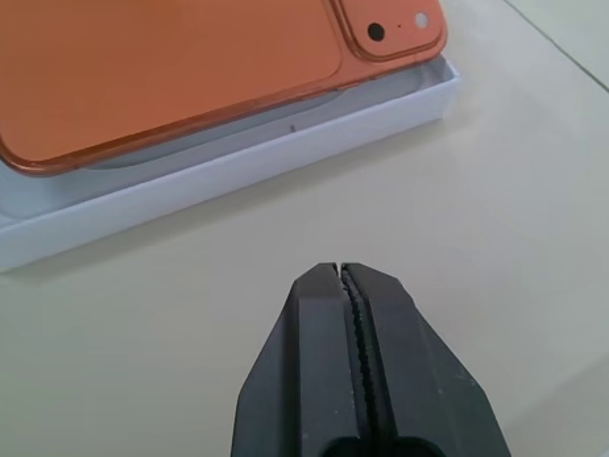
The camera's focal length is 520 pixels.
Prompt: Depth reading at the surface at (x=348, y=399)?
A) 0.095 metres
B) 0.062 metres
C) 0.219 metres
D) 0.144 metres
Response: B) 0.062 metres

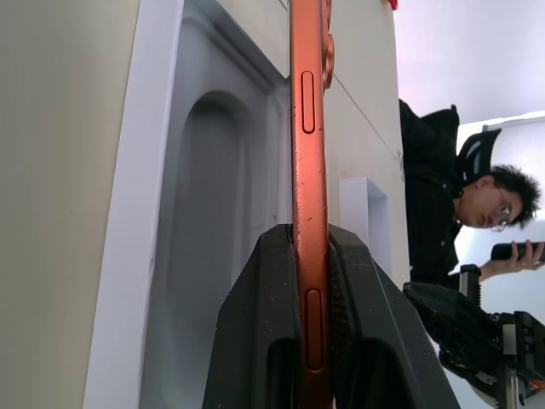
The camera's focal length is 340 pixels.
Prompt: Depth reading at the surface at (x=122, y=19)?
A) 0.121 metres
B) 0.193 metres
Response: A) 0.121 metres

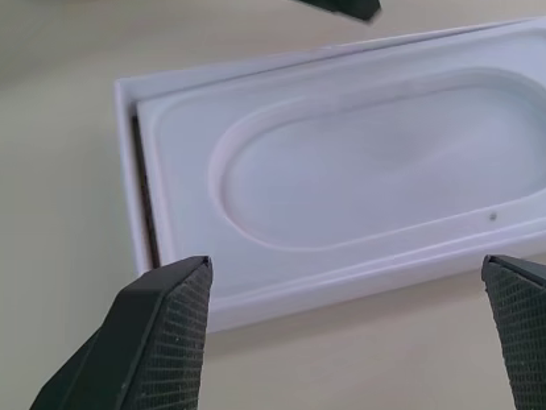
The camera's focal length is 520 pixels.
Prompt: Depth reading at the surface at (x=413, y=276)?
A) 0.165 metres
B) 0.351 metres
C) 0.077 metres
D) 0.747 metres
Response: A) 0.165 metres

